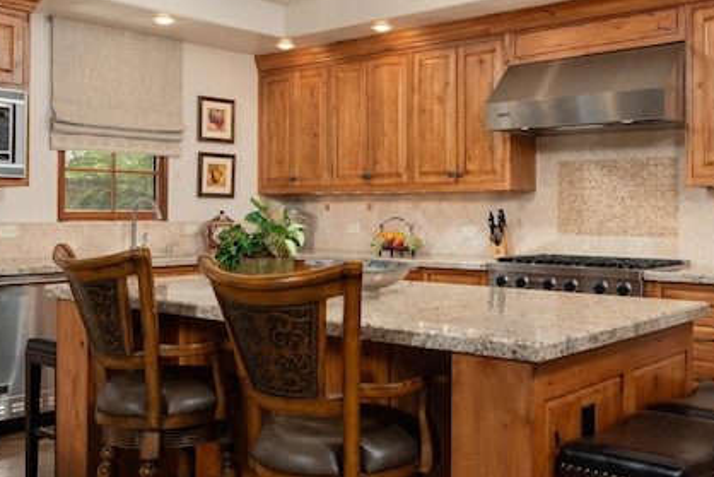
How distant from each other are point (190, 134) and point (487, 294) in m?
3.90

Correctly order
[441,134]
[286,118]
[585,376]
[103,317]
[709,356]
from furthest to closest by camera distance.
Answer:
[286,118] > [441,134] > [709,356] > [103,317] > [585,376]

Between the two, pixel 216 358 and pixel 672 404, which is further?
pixel 216 358

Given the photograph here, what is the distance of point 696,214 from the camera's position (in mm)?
4625

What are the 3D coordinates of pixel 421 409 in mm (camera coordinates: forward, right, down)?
(2165, 172, 455)

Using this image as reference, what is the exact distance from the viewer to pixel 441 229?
5976 millimetres

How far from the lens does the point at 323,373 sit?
6.60 ft

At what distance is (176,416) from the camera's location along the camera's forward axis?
2.67 m

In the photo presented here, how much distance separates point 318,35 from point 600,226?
244 cm

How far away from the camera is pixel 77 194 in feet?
18.6

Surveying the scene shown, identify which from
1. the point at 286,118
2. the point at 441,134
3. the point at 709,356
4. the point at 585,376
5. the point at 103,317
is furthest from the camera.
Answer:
the point at 286,118

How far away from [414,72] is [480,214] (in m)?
1.11

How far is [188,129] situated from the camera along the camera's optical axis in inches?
247

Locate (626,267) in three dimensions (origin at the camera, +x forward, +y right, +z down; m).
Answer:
(4.34, 1.47, 0.16)

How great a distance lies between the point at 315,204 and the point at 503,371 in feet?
16.5

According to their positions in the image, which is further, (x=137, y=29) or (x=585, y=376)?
(x=137, y=29)

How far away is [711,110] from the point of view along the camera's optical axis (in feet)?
13.9

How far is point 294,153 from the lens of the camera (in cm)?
647

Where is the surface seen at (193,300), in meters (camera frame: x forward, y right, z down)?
(2.80, -0.56, 0.21)

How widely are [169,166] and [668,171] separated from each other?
3.59m

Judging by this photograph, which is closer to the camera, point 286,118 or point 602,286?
point 602,286

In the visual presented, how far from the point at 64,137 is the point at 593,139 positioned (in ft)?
11.4

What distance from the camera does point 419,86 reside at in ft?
18.5
